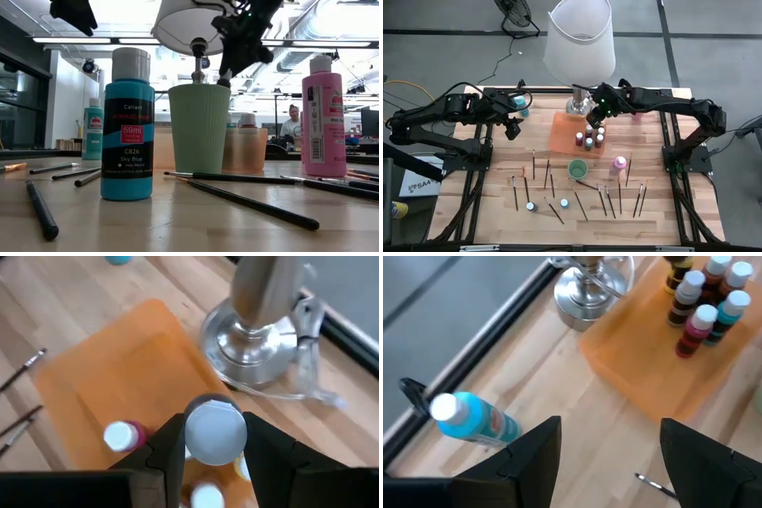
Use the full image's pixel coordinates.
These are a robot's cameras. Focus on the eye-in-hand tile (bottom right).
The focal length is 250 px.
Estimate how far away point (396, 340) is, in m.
1.499
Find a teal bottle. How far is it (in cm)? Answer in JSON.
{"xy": [470, 418], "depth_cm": 25.3}
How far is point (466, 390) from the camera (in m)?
0.416
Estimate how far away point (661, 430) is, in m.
0.105
